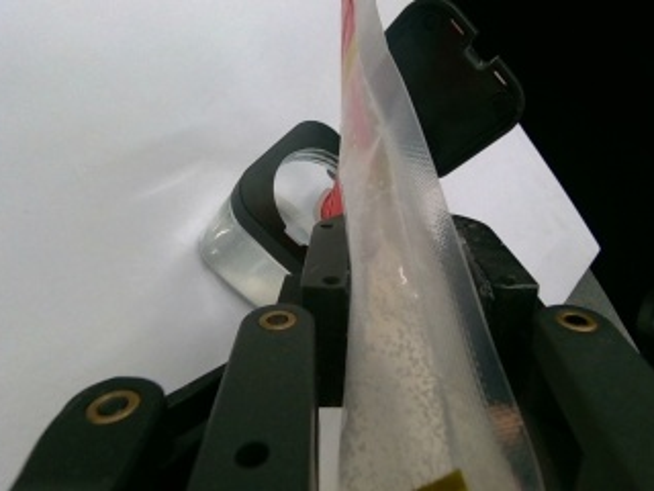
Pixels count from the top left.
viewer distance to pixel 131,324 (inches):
9.3
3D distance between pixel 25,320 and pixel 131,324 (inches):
1.8
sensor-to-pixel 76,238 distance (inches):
9.3
